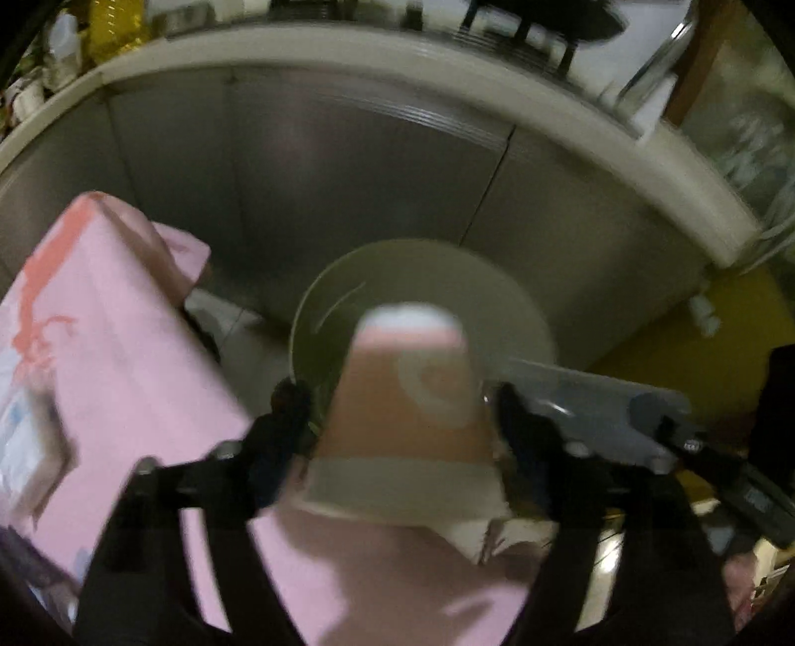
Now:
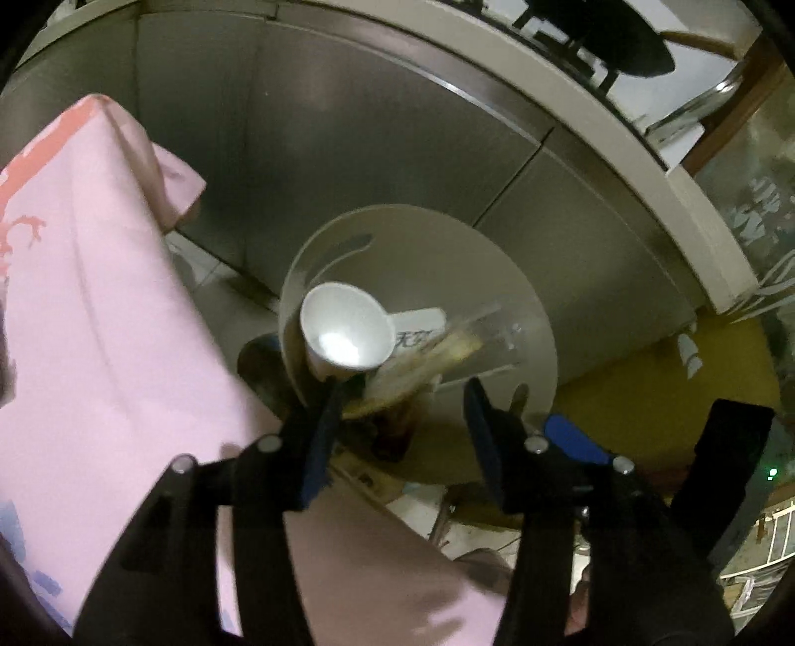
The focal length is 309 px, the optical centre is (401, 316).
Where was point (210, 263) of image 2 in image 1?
[233, 312]
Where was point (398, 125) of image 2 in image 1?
[372, 160]
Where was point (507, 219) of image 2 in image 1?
[495, 226]
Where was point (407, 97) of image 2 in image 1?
[373, 132]
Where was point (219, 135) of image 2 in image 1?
[214, 197]
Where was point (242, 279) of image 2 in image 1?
[265, 322]
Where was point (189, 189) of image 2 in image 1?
[195, 257]
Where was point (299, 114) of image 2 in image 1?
[281, 166]
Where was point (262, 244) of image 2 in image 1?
[277, 288]
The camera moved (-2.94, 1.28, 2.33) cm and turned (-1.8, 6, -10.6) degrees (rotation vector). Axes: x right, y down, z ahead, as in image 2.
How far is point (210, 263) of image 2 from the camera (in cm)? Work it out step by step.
In image 1: (233, 312)
Lens distortion: too large to triangulate
Depth ≈ 66.7 cm
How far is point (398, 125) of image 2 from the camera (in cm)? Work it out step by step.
In image 1: (372, 160)
Lens distortion: too large to triangulate
Depth ≈ 30.0 cm
